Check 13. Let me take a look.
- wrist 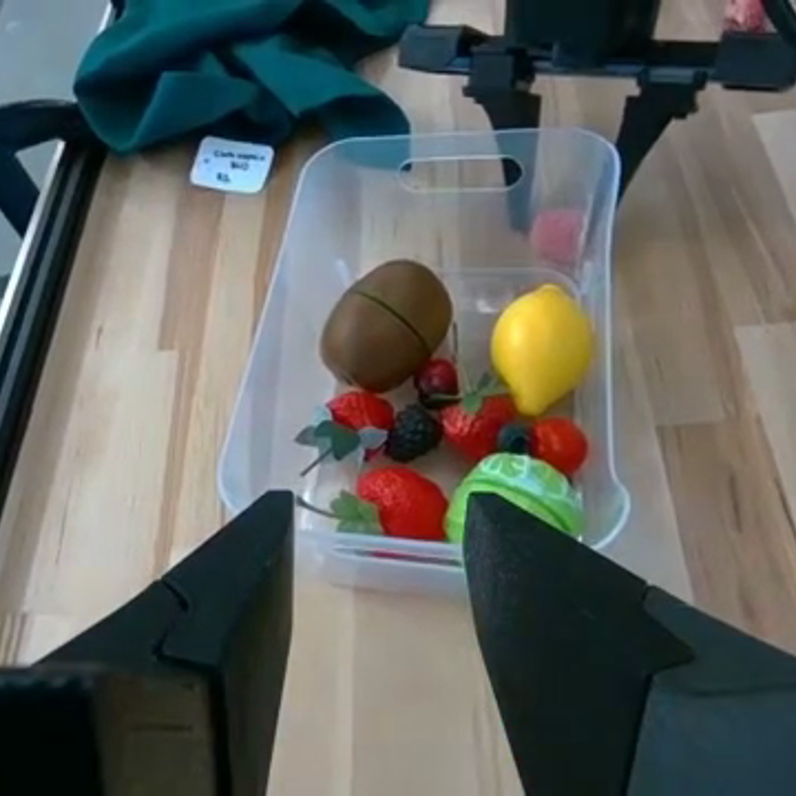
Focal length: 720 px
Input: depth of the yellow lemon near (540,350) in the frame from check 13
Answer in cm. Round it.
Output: 30
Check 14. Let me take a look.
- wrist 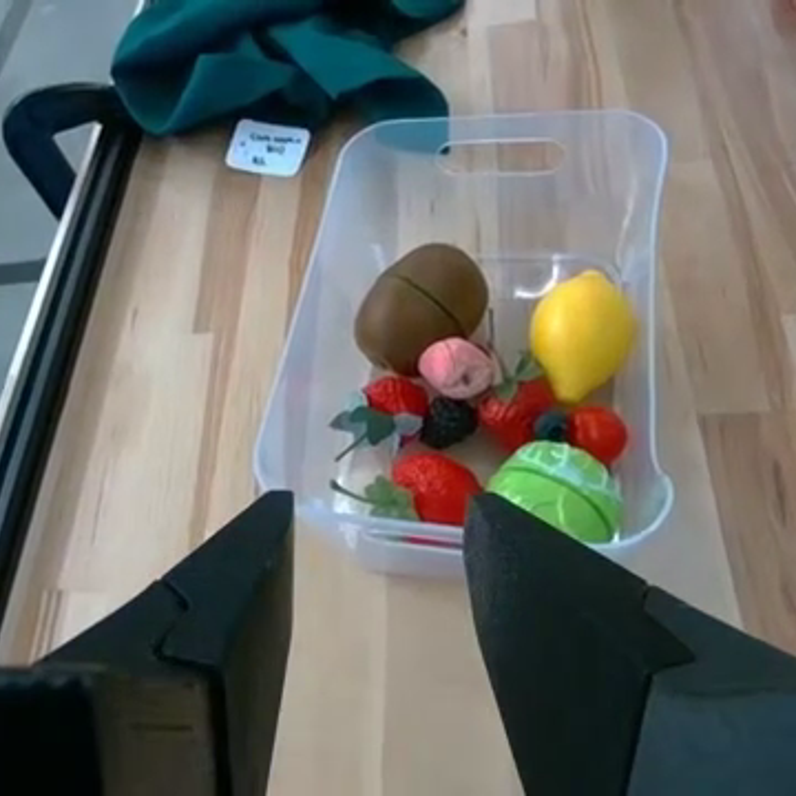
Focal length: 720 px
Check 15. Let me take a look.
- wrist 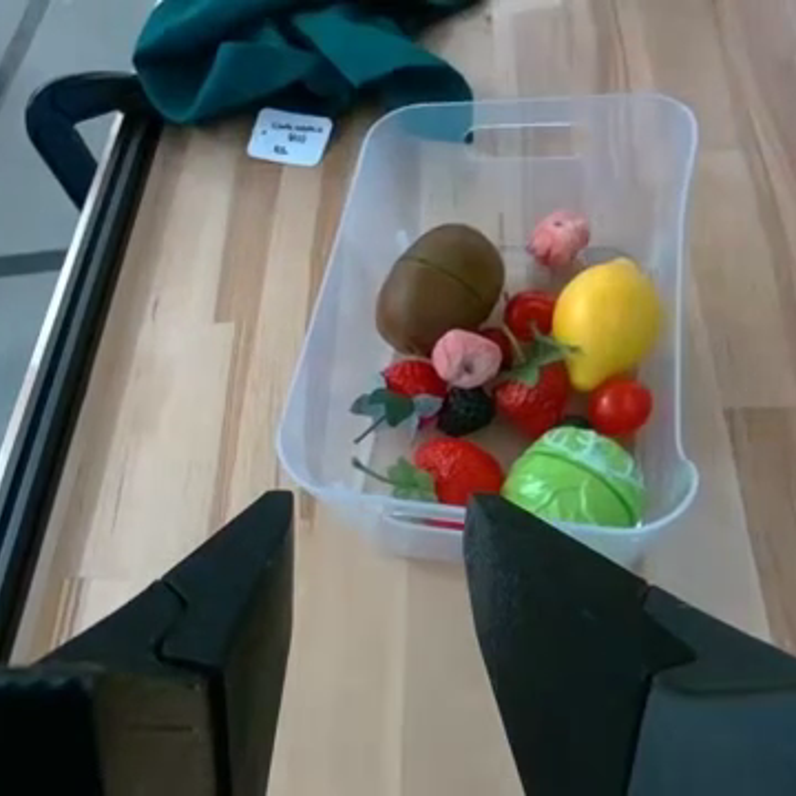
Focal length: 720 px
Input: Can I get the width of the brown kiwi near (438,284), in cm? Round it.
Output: 6
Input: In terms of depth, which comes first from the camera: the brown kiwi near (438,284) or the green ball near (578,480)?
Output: green ball
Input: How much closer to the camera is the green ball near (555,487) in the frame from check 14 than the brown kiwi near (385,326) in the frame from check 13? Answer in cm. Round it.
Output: 7
